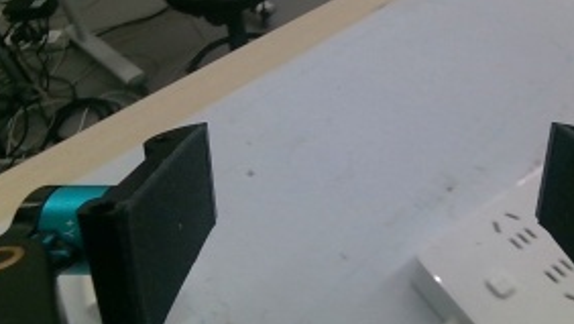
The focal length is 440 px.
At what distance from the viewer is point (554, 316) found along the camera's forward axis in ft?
0.707

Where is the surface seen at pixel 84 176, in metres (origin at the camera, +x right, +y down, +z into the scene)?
(-0.156, 0.011, 0.365)

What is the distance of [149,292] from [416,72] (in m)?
0.375

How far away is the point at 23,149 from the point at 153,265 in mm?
1450

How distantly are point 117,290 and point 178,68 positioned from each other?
5.253 feet

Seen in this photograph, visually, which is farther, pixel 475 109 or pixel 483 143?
pixel 475 109

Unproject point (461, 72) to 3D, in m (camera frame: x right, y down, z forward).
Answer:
(0.165, -0.085, 0.398)

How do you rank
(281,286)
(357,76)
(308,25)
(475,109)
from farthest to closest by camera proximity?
(308,25) > (357,76) > (475,109) > (281,286)

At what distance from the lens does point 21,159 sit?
1284mm

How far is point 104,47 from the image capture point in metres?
1.588

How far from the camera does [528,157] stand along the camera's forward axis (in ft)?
1.056

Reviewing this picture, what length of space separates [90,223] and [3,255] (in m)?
0.012

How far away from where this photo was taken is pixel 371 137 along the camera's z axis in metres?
0.356

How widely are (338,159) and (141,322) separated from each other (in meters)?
0.279

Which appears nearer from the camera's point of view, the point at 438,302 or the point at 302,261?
the point at 438,302

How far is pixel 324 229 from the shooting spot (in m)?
0.304

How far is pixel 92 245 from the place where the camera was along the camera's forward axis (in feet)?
0.234

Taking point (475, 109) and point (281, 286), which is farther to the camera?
point (475, 109)

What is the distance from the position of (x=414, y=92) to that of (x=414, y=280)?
0.612 feet

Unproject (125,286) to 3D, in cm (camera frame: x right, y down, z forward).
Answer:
(-2.5, 1.9, 7.2)

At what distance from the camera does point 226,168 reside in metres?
0.354

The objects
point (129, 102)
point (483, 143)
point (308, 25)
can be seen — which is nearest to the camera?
point (483, 143)

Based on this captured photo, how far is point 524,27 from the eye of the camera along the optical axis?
1.436ft
